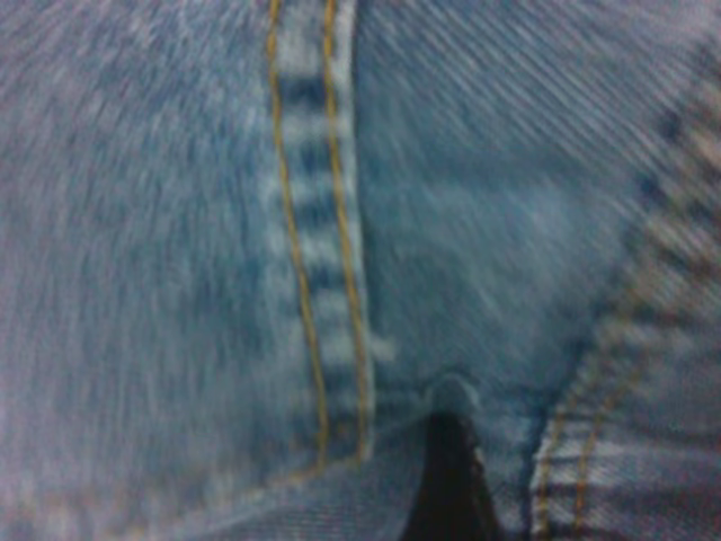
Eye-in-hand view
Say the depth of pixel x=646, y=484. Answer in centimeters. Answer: Approximately 9.9 centimeters.
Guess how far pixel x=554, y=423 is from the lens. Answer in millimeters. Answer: That's 153 millimeters.
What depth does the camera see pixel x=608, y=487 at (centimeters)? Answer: Around 9.8 centimeters.
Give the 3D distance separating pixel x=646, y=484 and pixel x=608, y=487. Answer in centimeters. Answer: 0.6 centimeters or so.
